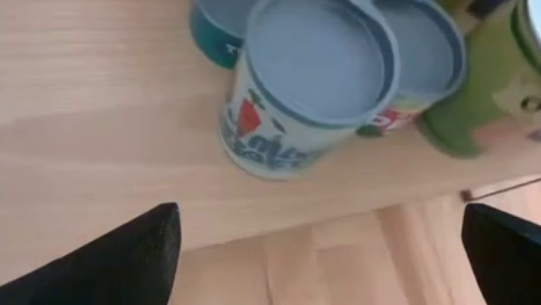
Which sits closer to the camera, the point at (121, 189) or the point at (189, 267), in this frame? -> the point at (121, 189)
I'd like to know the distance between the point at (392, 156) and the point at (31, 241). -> 7.6 in
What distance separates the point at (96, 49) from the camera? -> 9.3 in
